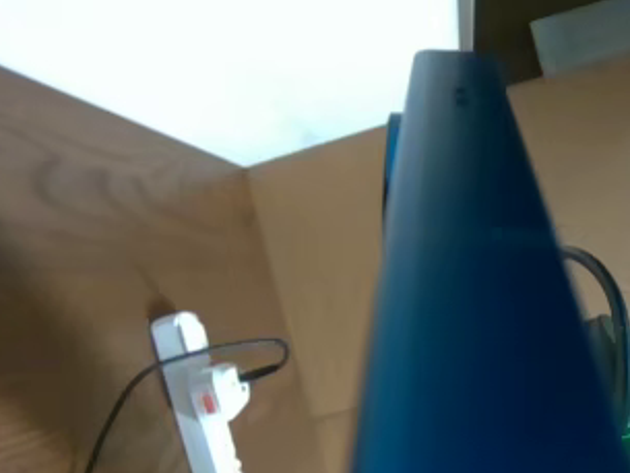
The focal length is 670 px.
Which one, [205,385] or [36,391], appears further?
[205,385]

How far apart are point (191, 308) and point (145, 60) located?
0.268 meters

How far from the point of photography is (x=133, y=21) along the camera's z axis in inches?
21.12

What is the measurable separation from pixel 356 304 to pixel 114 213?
1.535 ft

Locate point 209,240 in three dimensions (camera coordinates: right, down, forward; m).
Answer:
(-0.126, 0.006, 0.865)

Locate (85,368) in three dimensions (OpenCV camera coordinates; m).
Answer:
(-0.171, 0.101, 0.541)

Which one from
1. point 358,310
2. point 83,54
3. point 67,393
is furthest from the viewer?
point 358,310

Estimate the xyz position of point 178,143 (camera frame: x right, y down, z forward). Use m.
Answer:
(-0.161, -0.113, 0.867)

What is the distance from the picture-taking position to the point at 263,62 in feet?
2.225

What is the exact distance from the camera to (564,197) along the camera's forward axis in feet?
3.121

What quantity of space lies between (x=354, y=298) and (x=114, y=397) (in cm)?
52.3

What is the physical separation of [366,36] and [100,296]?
13.49 inches

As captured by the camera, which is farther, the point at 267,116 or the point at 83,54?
the point at 267,116

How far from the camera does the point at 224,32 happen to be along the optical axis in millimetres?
590

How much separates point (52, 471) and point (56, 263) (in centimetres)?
15.7

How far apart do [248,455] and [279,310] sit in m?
0.328

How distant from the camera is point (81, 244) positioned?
589 millimetres

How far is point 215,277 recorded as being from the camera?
2.795 feet

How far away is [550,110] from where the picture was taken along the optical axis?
960mm

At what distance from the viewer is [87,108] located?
0.670 metres

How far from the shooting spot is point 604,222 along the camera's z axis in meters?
0.935

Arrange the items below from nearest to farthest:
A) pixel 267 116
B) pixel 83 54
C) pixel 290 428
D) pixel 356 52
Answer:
pixel 83 54 < pixel 356 52 < pixel 267 116 < pixel 290 428
